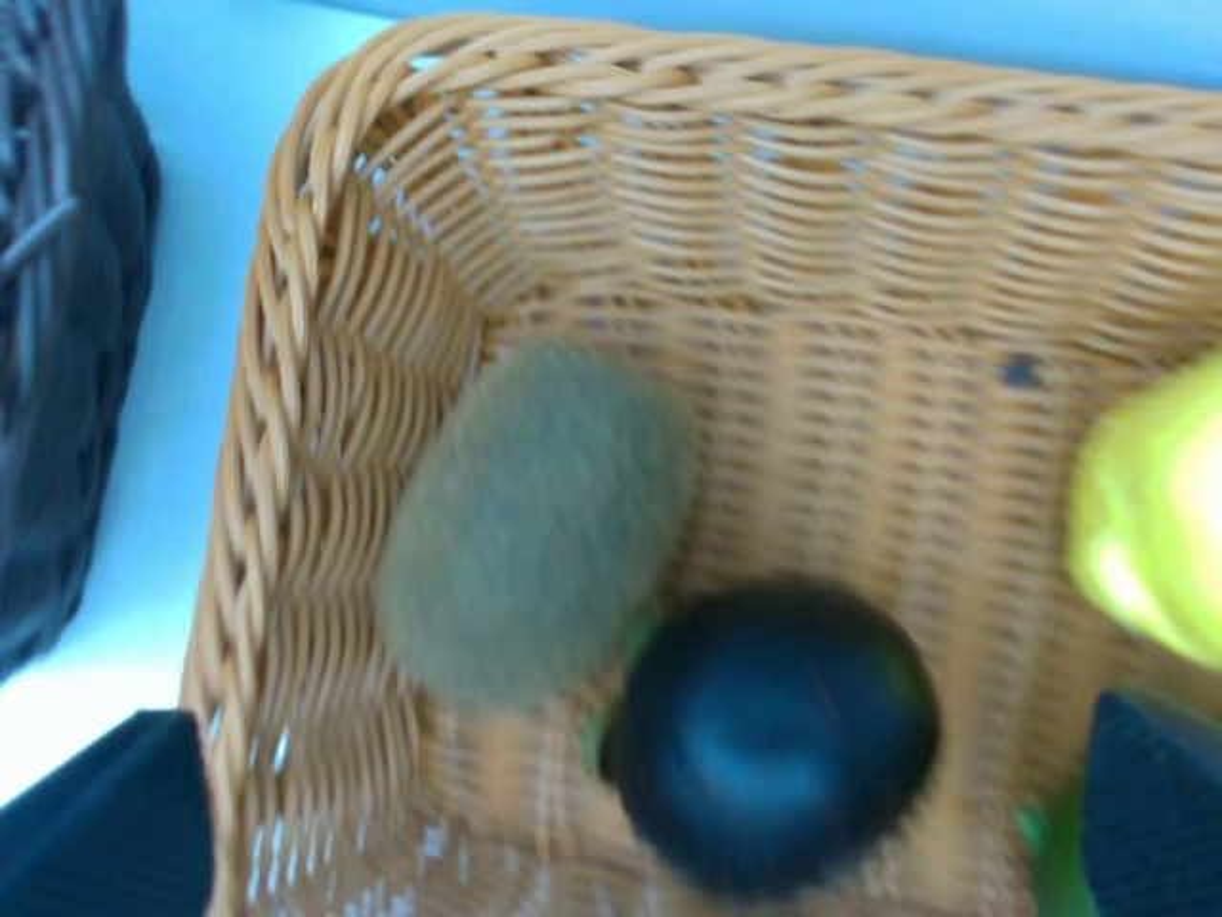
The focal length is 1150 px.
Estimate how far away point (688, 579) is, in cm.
27.5
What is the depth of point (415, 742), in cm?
26.9
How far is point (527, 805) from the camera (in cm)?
27.3
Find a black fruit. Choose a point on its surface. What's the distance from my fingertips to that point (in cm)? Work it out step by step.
Where the fingertips would meet: at (656, 761), depth ≈ 12.0 cm
Black fruit: at (774, 734), depth ≈ 19.9 cm
Ahead = object depth - fingertip depth = 19.9 - 12.0 = 7.9 cm
Right of the fingertips ≈ 2.3 cm
Down from the fingertips ≈ 1.6 cm
Distance = sqrt(ahead^2 + right^2 + down^2) = sqrt(7.9^2 + 2.3^2 + 1.6^2) = 8.4 cm
